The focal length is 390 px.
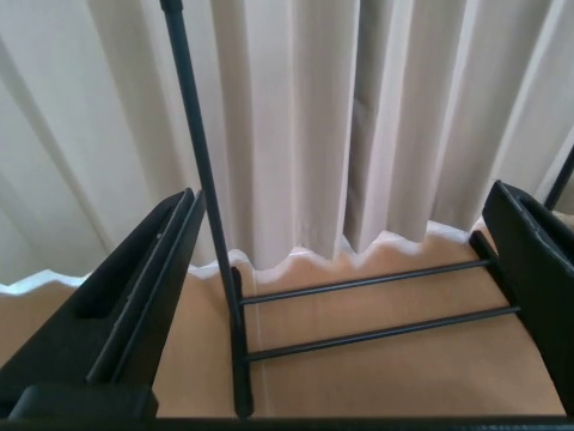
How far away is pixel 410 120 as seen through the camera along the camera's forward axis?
0.944 m

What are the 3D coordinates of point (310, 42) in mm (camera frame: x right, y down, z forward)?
(48, -349, 783)

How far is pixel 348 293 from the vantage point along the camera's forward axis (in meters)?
1.094

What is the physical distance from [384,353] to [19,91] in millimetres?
960

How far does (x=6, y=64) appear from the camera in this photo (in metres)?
0.729

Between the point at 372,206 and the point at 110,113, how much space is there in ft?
2.194

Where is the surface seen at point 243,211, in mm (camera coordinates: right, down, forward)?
(-112, -12, 1024)

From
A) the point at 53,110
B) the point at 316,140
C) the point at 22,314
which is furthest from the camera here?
the point at 22,314

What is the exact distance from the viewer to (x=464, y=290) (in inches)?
42.51

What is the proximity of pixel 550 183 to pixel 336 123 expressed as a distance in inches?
30.14

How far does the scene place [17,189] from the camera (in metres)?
0.947

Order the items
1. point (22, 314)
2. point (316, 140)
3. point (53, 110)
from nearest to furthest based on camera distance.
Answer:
point (53, 110), point (316, 140), point (22, 314)

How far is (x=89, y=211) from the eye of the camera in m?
0.978

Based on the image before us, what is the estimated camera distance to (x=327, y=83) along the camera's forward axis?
819mm

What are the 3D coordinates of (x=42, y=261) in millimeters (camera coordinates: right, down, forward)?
(-683, 129, 1135)

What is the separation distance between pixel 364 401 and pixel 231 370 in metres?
0.320

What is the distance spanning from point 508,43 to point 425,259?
2.062ft

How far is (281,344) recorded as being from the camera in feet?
3.250

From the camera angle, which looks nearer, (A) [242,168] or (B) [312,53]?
(B) [312,53]

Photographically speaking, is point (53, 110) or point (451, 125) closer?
point (53, 110)

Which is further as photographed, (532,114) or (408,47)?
(532,114)

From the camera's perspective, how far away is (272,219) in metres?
1.050

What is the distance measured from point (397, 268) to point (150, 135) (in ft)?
2.537
